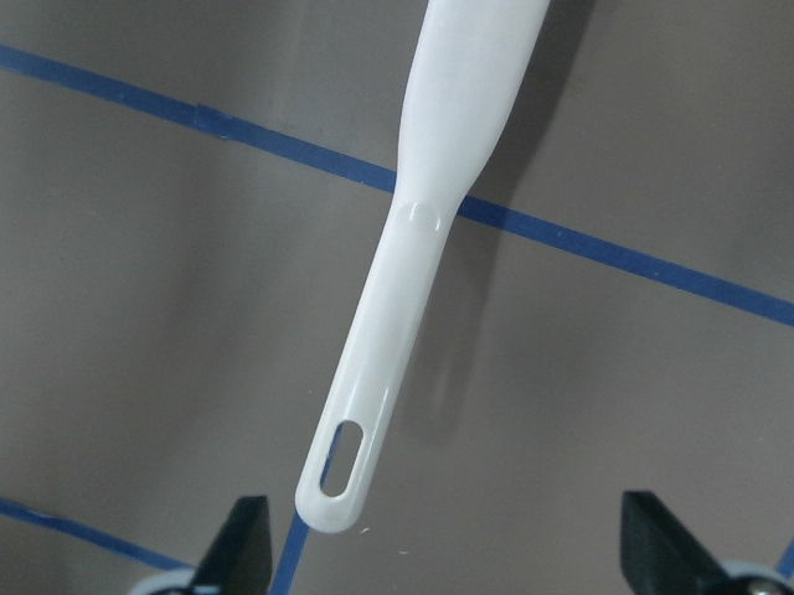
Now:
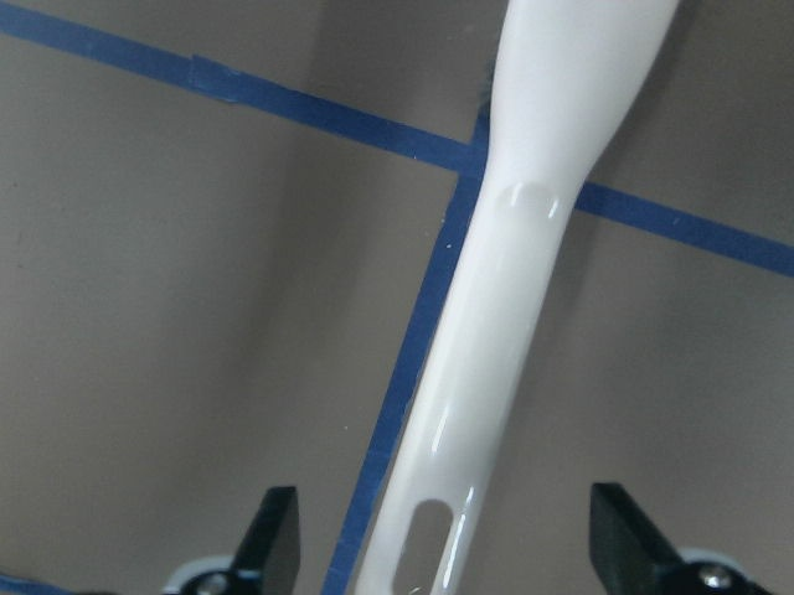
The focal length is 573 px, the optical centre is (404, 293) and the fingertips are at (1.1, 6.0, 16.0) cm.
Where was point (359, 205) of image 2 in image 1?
[319, 218]
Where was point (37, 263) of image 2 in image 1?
[76, 256]
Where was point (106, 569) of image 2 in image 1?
[117, 509]
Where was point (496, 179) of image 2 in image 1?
[399, 198]
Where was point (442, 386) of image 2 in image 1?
[356, 348]
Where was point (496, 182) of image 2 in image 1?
[399, 201]
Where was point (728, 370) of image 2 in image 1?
[599, 354]
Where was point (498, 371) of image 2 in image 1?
[396, 340]
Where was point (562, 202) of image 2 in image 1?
[445, 218]
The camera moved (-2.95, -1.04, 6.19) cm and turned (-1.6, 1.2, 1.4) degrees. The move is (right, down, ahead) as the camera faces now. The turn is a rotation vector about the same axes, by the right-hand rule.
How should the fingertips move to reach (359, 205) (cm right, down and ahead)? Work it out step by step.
Same point in image 1: (319, 218)
Lens distortion: small
Corrected for the turn = (319, 218) rotated by (1.6, -1.2, -1.4) degrees = (304, 204)
Parallax in x = 304 - 359 = -55 px
Pixels from centre = 304 - 404 = -100 px
Depth = (focal length * move right - pixels from centre * move ahead) / parallax = (573 * (-2.95) - (-100) * 6.19) / (-55) = (-1690.35 - (-619)) / (-55) = -1071.35 / (-55) = 19.5 cm
Right of the camera = (x - centre x) * depth / focal length = (359 - 404) * 19.5 / 573 = -1.5 cm
Down from the camera = (y - centre y) * depth / focal length = (205 - 293) * 19.5 / 573 = -3.0 cm
Offset = (right, down, depth) - fingertips = (-1.5, -3.0, 19.5) - (1.1, 6.0, 16.0) = (-2.6, -9.0, 3.5) cm
Would closing now pinch that exact spot? no
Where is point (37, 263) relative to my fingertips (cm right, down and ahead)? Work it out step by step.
Same point in image 1: (76, 256)
Lens distortion: small
Corrected for the turn = (76, 256) rotated by (1.6, -1.2, -1.4) degrees = (58, 248)
Parallax in x = 58 - 37 = 21 px
Pixels from centre = 58 - 404 = -346 px
Depth = (focal length * move right - pixels from centre * move ahead) / parallax = (573 * (-2.95) - (-346) * 6.19) / 21 = (-1690.35 - (-2141.74)) / 21 = 451.39 / 21 = 21.5 cm
Right of the camera = (x - centre x) * depth / focal length = (37 - 404) * 21.5 / 573 = -13.8 cm
Down from the camera = (y - centre y) * depth / focal length = (263 - 293) * 21.5 / 573 = -1.1 cm
Offset = (right, down, depth) - fingertips = (-13.8, -1.1, 21.5) - (1.1, 6.0, 16.0) = (-14.9, -7.1, 5.5) cm
Would closing now pinch that exact spot? no
